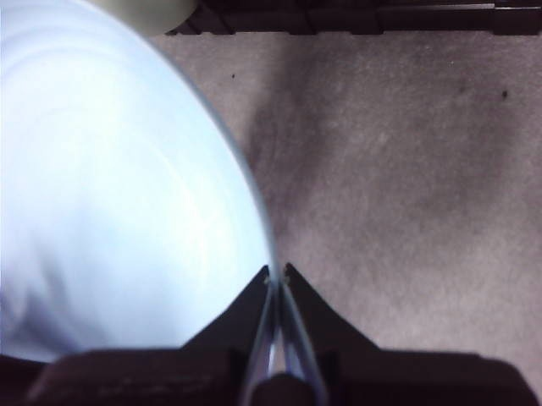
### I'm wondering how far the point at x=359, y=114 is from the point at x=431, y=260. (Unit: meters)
0.114 meters

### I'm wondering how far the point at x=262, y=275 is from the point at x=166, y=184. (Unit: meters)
0.075 meters

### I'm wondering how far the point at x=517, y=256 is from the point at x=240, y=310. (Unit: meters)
0.192 meters

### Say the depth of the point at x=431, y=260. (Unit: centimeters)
24.5 centimeters

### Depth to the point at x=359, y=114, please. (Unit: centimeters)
27.9 centimeters

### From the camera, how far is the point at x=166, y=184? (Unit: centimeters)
17.1 centimeters

